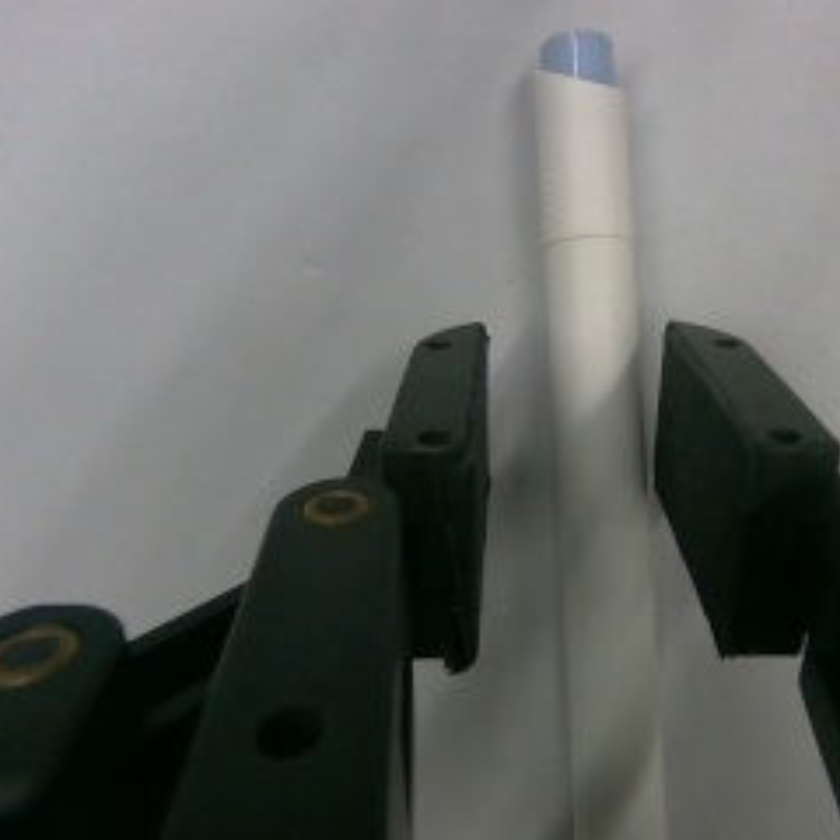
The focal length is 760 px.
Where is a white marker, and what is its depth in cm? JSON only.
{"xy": [596, 404], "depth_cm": 10.4}
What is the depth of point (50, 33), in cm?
11.6
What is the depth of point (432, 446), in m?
0.076
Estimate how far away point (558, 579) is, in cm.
11.5
